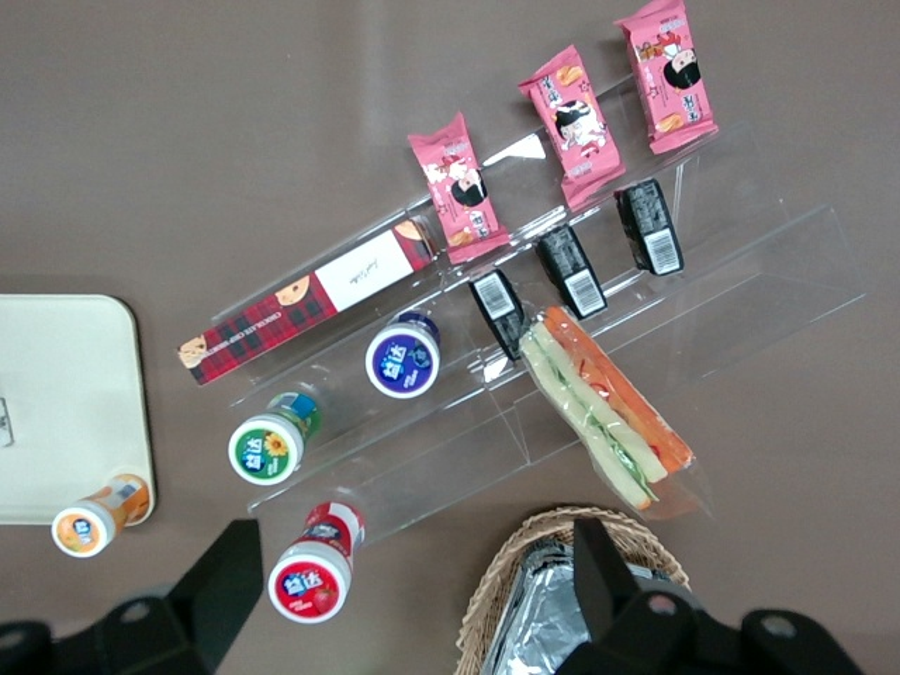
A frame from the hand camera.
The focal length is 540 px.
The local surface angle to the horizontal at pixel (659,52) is 3 deg.
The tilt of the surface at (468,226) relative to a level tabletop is 7 deg.
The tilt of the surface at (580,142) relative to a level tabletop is 3 deg.
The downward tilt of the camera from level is 79 deg.
